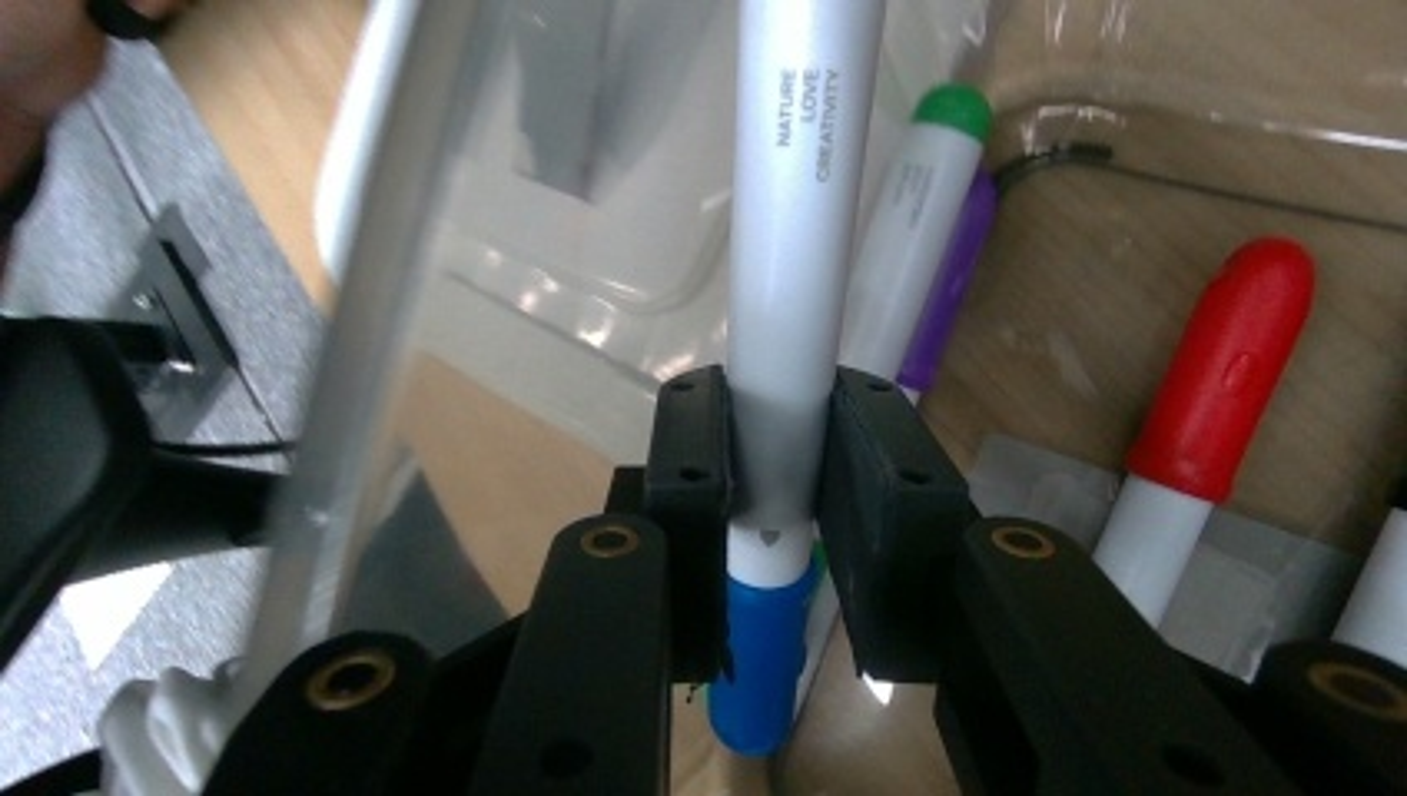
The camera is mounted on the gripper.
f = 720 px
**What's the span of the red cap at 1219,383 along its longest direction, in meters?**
0.047

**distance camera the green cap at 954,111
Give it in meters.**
0.131

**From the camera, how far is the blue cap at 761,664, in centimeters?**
12.0

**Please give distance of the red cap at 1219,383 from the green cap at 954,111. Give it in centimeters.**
6.8

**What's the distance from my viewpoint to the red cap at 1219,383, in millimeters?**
128

